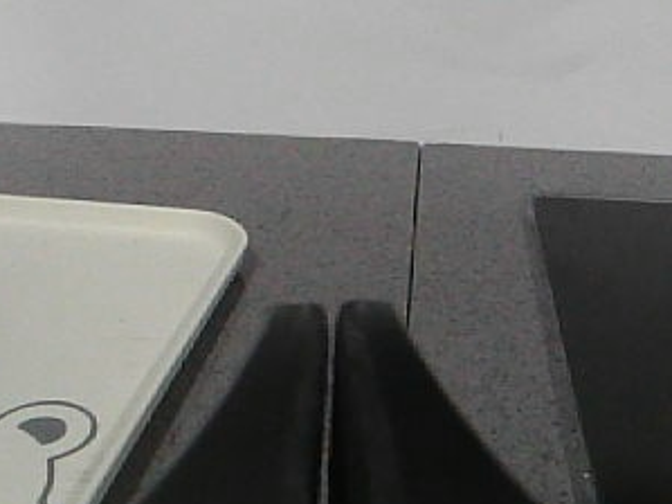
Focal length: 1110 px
**How far is pixel 583,93 from where the picture was taken? Use cm. Digits only.**
67.4

**Pixel 583,93 and pixel 385,385: distance? Use cm. Digits only.**
60.4

**how far is pixel 115,381 from pixel 277,10 in real life
Use cm. Digits only.**
32.4

**Going by depth from the camera, is pixel 385,385 the nearer one relative to pixel 277,10?**
Yes.

